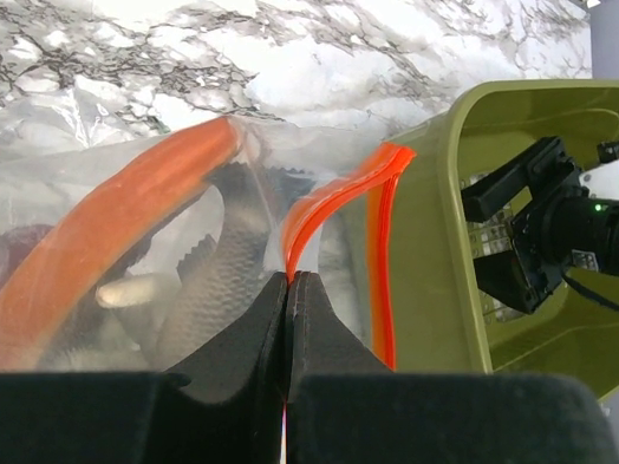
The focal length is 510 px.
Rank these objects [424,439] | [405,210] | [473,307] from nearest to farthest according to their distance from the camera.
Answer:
1. [424,439]
2. [473,307]
3. [405,210]

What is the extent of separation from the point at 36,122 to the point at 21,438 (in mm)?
378

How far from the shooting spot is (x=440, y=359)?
37.7 centimetres

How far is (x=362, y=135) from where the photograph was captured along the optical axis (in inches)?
20.41

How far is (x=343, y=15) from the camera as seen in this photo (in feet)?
1.72

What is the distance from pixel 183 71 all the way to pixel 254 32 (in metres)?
0.08

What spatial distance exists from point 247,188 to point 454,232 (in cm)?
18.5

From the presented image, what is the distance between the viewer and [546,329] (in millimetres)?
592

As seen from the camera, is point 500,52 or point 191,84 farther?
point 500,52

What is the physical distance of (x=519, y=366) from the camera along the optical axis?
557 millimetres

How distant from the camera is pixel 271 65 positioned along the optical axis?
473 mm

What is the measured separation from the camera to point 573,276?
0.59 m

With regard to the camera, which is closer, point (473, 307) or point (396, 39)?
point (473, 307)

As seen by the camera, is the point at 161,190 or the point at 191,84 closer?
the point at 161,190

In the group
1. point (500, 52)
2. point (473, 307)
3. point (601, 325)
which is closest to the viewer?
point (473, 307)

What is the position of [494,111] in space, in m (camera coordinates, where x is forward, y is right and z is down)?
(0.490, 0.180, -0.117)

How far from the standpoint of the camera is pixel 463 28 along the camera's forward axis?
633 mm

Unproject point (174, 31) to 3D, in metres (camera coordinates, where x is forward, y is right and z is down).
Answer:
(0.423, -0.113, -0.167)

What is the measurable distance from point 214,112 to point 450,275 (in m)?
0.24

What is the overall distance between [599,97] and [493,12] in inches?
8.52

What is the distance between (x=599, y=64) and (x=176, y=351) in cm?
89.4

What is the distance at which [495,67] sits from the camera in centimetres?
66.2

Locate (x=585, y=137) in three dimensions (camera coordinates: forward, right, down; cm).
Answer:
(57.9, 31.9, -10.9)
